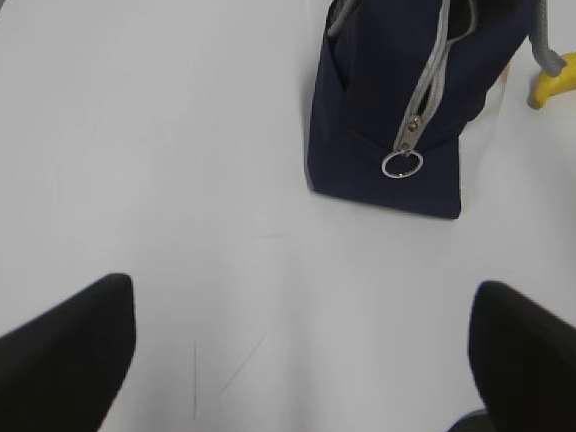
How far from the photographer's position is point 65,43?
25.61 inches

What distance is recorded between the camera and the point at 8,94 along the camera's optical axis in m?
0.59

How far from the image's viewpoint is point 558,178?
485 mm

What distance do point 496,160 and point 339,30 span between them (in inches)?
8.53

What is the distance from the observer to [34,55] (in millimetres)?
635

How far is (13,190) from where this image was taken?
0.49 m

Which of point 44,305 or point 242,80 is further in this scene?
point 242,80

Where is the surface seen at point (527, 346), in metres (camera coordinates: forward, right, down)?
(0.091, 0.044, 0.024)

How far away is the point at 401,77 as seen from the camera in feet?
1.12

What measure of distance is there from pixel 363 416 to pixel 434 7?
0.947 feet

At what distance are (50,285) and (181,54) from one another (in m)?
0.34

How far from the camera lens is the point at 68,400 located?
3.43 inches

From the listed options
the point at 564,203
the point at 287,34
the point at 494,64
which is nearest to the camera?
the point at 494,64

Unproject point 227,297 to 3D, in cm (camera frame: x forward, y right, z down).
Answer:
(41.4, -5.0, 6.8)

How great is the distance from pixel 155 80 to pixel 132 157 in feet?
0.43

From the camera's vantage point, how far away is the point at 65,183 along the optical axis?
1.632ft

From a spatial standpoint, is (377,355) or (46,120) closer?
(377,355)

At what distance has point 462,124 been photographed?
0.38 m

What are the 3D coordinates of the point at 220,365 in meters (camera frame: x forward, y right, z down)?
(0.378, -0.051, 0.113)

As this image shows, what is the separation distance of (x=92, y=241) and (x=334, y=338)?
23.5 cm

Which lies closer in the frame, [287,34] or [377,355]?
[377,355]

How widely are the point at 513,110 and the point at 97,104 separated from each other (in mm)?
475

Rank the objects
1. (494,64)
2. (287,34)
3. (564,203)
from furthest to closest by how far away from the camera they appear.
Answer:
(287,34)
(564,203)
(494,64)
